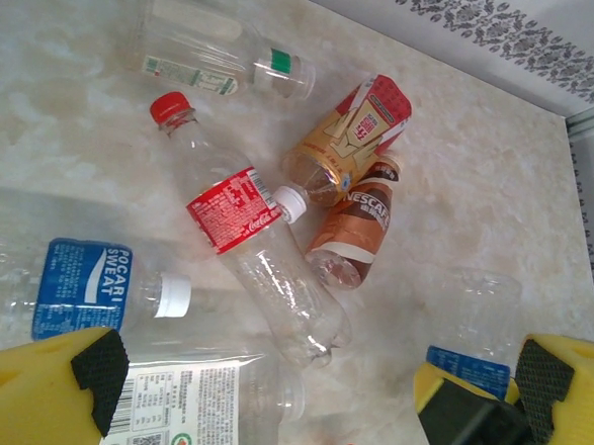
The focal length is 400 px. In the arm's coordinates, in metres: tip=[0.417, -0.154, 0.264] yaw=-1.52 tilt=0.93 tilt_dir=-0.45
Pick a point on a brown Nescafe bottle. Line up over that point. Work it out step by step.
Brown Nescafe bottle: at (359, 223)
Where the gripper would land: (139, 340)
Gap right in the image ≈ 0.156 m
Gap up in the image ≈ 0.099 m
Image right, in the arm's axes = (cos(yaw), sin(yaw)) = (cos(-1.52), sin(-1.52)) = (0.051, -0.999)
Image up, in the arm's axes = (-sin(yaw), cos(yaw)) = (0.999, 0.051)
Move = gap right × image right + gap up × image up = 0.156 × (0.051, -0.999) + 0.099 × (0.999, 0.051) = (0.107, -0.151) m
Target = tip + move = (0.417, -0.154) + (0.107, -0.151) = (0.524, -0.305) m
Length of the move = √(0.107² + (-0.151)²) = 0.185 m
Already lined up (within 0.02 m)? 0.185 ≥ 0.02, so no
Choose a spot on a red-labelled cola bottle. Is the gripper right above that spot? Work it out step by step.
Red-labelled cola bottle: at (238, 223)
Where the gripper would land: (139, 340)
Gap right in the image ≈ 0.046 m
Gap up in the image ≈ 0.083 m
Image right, in the arm's axes = (cos(yaw), sin(yaw)) = (cos(-1.52), sin(-1.52)) = (0.051, -0.999)
Image up, in the arm's axes = (-sin(yaw), cos(yaw)) = (0.999, 0.051)
Move = gap right × image right + gap up × image up = 0.046 × (0.051, -0.999) + 0.083 × (0.999, 0.051) = (0.085, -0.042) m
Target = tip + move = (0.417, -0.154) + (0.085, -0.042) = (0.502, -0.196) m
Length of the move = √(0.085² + (-0.042)²) = 0.095 m
Lined up (within 0.02 m)? 0.095 ≥ 0.02, so no
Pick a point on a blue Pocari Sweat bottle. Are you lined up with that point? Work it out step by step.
Blue Pocari Sweat bottle: at (86, 283)
Where the gripper would land: (139, 340)
Gap right in the image ≈ -0.043 m
Gap up in the image ≈ 0.031 m
Image right, in the arm's axes = (cos(yaw), sin(yaw)) = (cos(-1.52), sin(-1.52)) = (0.051, -0.999)
Image up, in the arm's axes = (-sin(yaw), cos(yaw)) = (0.999, 0.051)
Move = gap right × image right + gap up × image up = -0.043 × (0.051, -0.999) + 0.031 × (0.999, 0.051) = (0.029, 0.045) m
Target = tip + move = (0.417, -0.154) + (0.029, 0.045) = (0.446, -0.109) m
Length of the move = √(0.029² + 0.045²) = 0.054 m
Lined up (within 0.02 m)? 0.054 ≥ 0.02, so no
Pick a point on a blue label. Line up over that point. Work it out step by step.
Blue label: at (469, 369)
Where the gripper would land: (139, 340)
Gap right in the image ≈ 0.233 m
Gap up in the image ≈ -0.021 m
Image right, in the arm's axes = (cos(yaw), sin(yaw)) = (cos(-1.52), sin(-1.52)) = (0.051, -0.999)
Image up, in the arm's axes = (-sin(yaw), cos(yaw)) = (0.999, 0.051)
Move = gap right × image right + gap up × image up = 0.233 × (0.051, -0.999) + (-0.021) × (0.999, 0.051) = (-0.009, -0.234) m
Target = tip + move = (0.417, -0.154) + (-0.009, -0.234) = (0.408, -0.388) m
Length of the move = √((-0.009)² + (-0.234)²) = 0.234 m
Already lined up (within 0.02 m)? 0.234 ≥ 0.02, so no
